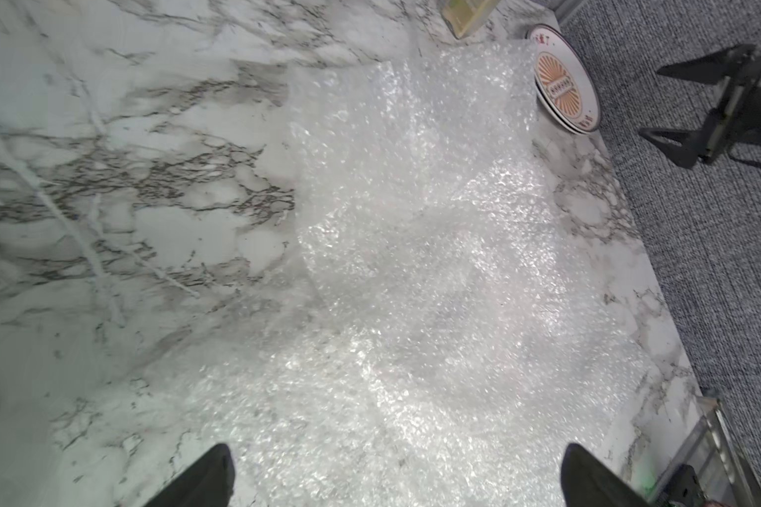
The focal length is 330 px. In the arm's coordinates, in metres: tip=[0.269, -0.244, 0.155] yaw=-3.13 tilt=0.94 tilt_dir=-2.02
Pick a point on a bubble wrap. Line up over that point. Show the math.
Bubble wrap: pixel (474, 363)
Spot straight below the gripper: (270, 421)
Offset right in the image: about 0.177 m
Offset up in the image: about 0.040 m
Image right, in the arm's axes = (cos(yaw), sin(yaw)) = (cos(-3.13), sin(-3.13)) = (-1.000, -0.012)
Image up, in the arm's axes = (-sin(yaw), cos(yaw)) = (0.012, -1.000)
Move = offset right * image right + offset up * image up = 0.177 * (-1.000, -0.012) + 0.040 * (0.012, -1.000) = (-0.177, -0.042) m
Target = tip + move = (0.269, -0.244) + (-0.177, -0.042) = (0.092, -0.286) m
Distance to move = sqrt((-0.177)^2 + (-0.042)^2) = 0.182 m
Lined up before the move (within 0.02 m)? 0.182 >= 0.02, so no
